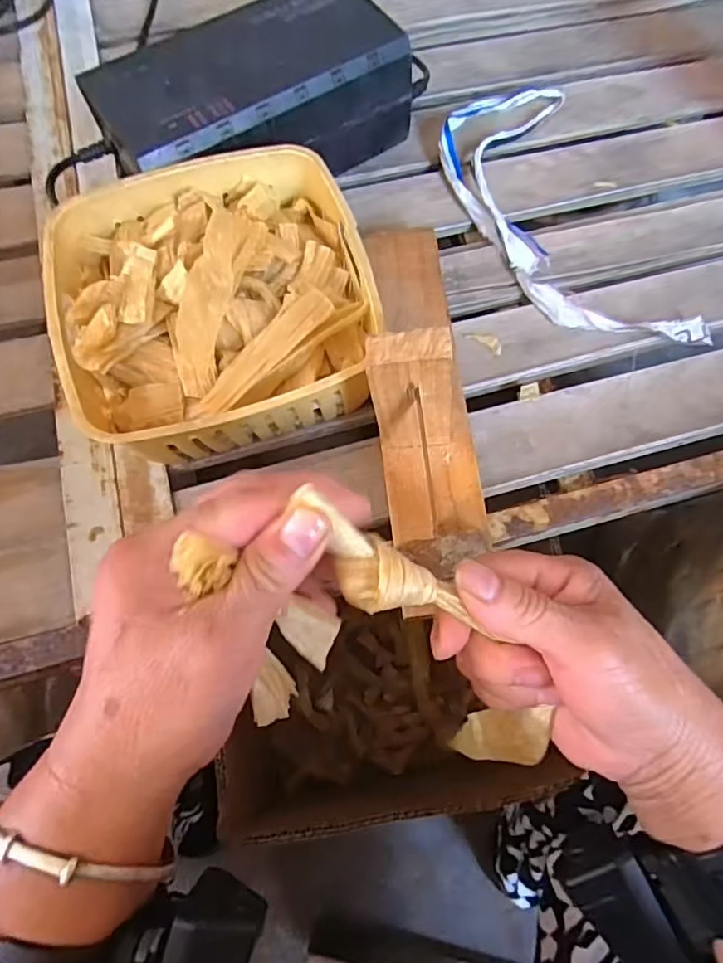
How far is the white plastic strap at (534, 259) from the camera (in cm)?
45.9
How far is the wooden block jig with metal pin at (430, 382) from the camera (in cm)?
35.1
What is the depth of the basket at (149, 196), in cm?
38.3
